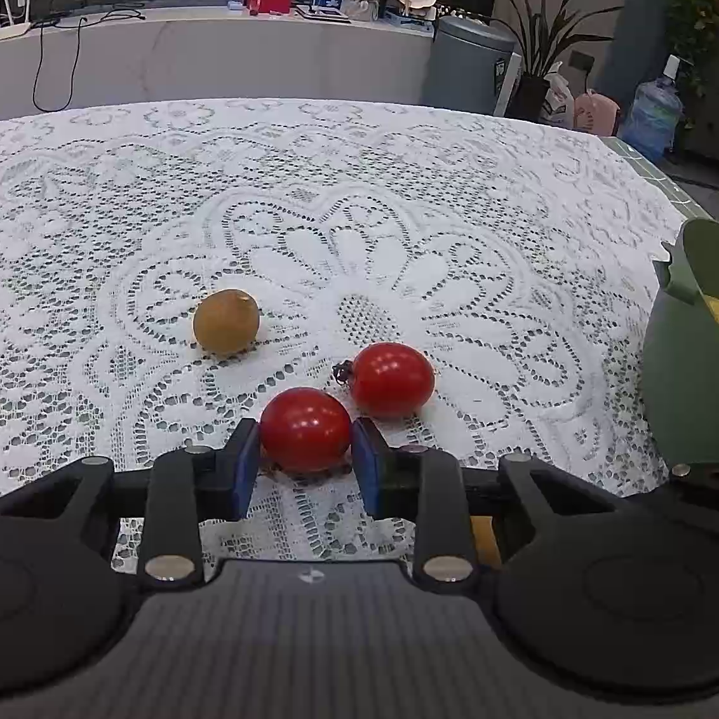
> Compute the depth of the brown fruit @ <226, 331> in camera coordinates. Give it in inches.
Around 7.3 inches.
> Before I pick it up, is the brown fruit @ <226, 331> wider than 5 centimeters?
No.
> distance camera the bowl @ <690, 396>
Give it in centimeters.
Around 14.6 centimeters.
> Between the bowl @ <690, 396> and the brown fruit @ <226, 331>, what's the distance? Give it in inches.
Around 7.7 inches.
